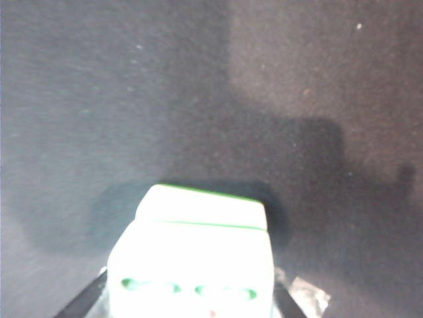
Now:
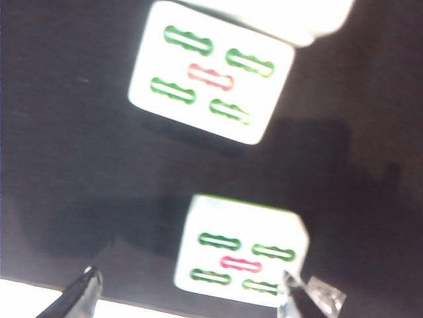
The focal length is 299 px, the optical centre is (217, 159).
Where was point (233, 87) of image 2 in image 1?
out of view
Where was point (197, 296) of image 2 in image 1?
out of view
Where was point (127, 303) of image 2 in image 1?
out of view
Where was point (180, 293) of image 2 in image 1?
out of view
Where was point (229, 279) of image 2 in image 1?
out of view
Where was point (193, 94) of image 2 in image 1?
out of view
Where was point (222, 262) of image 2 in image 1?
out of view
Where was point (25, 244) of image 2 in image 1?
out of view
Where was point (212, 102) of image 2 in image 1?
out of view
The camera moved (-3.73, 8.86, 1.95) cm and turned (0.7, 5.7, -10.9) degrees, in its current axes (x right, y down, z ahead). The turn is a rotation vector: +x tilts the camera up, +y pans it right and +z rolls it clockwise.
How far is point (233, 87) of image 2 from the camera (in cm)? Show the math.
Same point in image 1: out of view, so can't triangulate
Estimated depth ≈ 9.4 cm
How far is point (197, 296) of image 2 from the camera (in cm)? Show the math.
Same point in image 1: out of view, so can't triangulate
Estimated depth ≈ 14.3 cm
